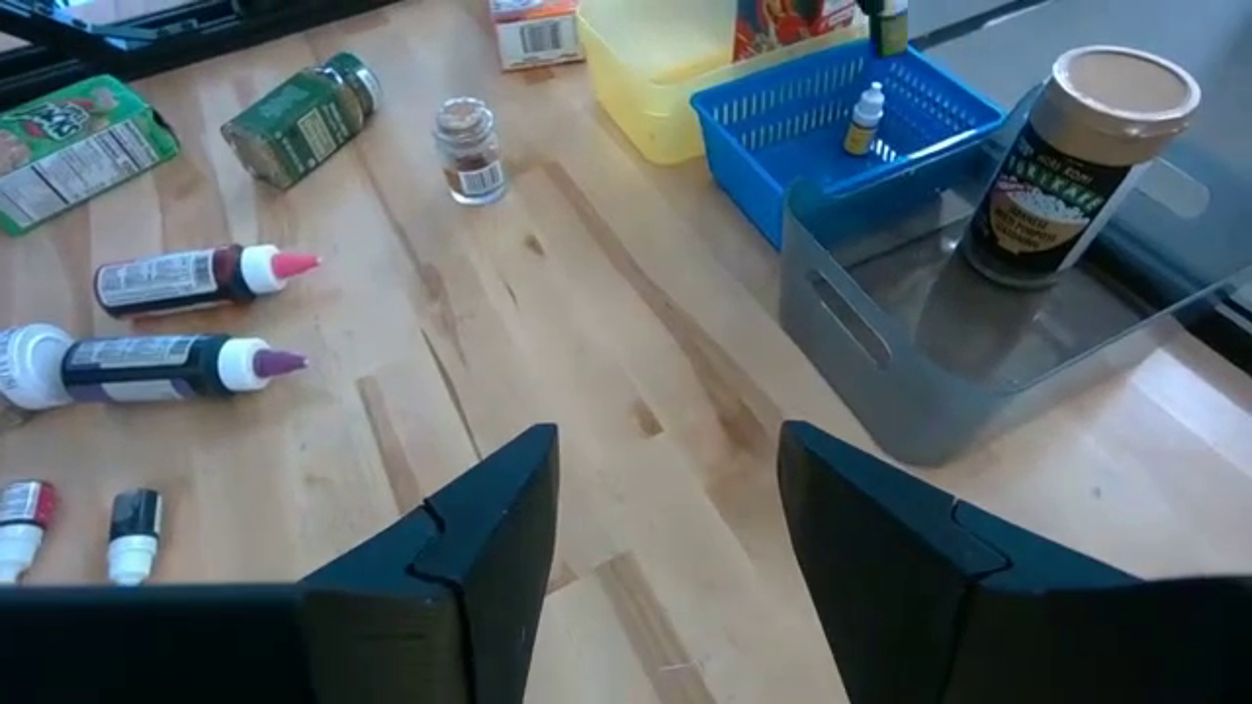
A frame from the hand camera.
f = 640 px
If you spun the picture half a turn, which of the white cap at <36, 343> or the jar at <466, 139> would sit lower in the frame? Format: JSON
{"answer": "the jar"}
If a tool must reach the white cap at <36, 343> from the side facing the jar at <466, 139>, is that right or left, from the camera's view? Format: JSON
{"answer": "right"}
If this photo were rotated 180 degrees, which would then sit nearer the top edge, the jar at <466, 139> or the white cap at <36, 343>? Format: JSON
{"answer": "the white cap"}
